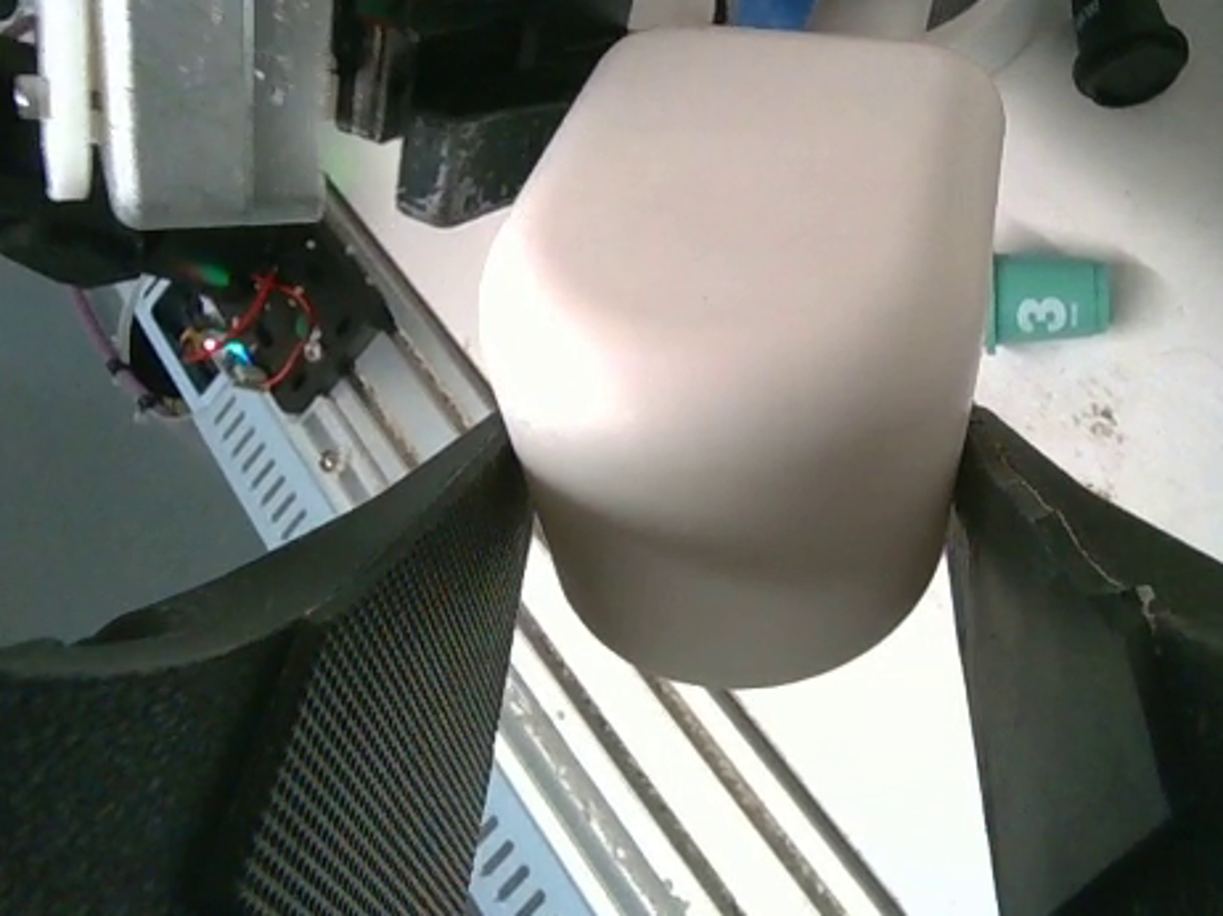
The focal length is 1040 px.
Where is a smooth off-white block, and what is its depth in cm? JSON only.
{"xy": [742, 260], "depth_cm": 11.3}
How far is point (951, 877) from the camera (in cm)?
33.3
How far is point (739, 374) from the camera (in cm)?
10.6
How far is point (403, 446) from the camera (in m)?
0.471
